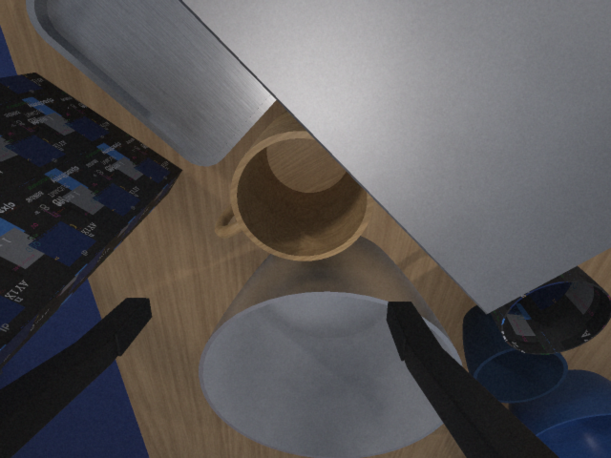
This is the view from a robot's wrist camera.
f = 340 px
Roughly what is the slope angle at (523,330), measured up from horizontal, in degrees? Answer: 88 degrees.
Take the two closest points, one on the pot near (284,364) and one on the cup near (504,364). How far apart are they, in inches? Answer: 2.1 inches.
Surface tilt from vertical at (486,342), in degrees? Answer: 6 degrees.
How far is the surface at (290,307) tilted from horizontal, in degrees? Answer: 0 degrees.
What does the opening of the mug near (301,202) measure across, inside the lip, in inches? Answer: 3.5 inches.
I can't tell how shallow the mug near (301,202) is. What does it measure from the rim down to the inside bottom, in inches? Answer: 4.1 inches.
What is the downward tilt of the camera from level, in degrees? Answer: 59 degrees.
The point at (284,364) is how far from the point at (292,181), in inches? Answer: 8.7 inches.
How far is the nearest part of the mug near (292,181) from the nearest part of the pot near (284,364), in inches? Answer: 0.4 inches.
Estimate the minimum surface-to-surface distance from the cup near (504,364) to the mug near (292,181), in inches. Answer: 8.3 inches.
